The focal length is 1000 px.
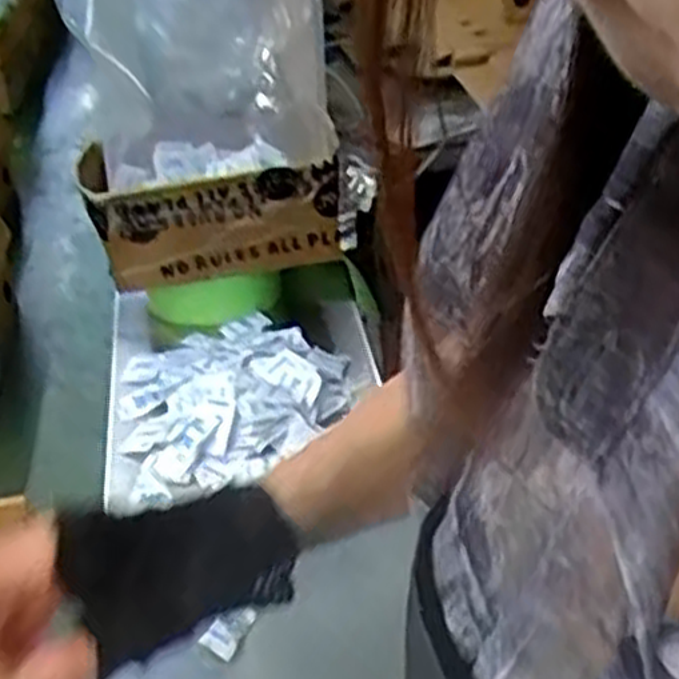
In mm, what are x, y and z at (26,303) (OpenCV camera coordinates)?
(-346, -40, 1096)

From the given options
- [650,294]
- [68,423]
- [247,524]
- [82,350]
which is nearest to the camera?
[650,294]

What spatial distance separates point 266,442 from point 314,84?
1.237ft

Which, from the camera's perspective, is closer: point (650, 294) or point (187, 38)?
point (650, 294)

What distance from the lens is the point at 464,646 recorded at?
0.263 m

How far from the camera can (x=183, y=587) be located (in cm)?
37.7

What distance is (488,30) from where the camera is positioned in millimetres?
1581

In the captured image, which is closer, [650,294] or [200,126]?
[650,294]

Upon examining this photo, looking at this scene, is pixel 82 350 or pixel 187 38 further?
pixel 82 350

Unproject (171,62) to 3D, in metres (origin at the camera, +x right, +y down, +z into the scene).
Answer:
(-0.167, -0.276, 0.999)

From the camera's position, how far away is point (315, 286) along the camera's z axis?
106.4cm

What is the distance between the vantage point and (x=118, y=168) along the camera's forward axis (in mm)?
958

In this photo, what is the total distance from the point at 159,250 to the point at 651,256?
76.2 centimetres

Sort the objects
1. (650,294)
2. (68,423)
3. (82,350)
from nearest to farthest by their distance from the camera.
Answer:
(650,294)
(68,423)
(82,350)

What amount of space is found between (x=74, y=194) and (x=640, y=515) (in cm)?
139.6

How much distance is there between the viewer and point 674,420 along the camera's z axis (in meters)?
0.200

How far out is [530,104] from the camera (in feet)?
1.004

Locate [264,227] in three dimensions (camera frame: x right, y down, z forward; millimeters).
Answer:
(-70, -104, 929)

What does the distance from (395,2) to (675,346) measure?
1.361 m

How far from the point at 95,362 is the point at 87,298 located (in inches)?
5.14

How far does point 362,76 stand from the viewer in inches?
55.75

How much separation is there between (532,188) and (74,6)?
28.15 inches

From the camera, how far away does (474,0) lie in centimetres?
156.5
